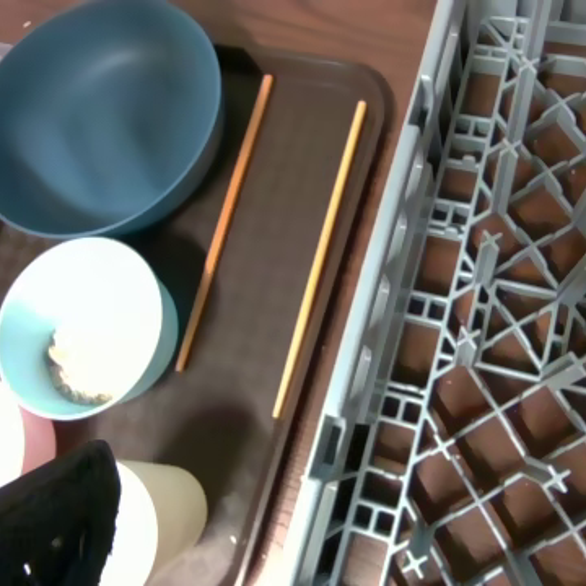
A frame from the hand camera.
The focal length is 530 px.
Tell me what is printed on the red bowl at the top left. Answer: The bowl at the top left is dark blue, not red, and no print is visible on it.
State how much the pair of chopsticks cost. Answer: I can't tell what the chopsticks cost from a photo.
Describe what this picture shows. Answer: A brown tray holds a dark blue bowl, several cups and two thin sticks like chopsticks, next to a grey plastic crate with a lattice bottom on a wooden surface.
Is the cup at pixel (155,513) positioned less than 0.13 metres from the arm's fingertips? Answer: no
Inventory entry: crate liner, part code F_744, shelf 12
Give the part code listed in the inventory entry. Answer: F_744
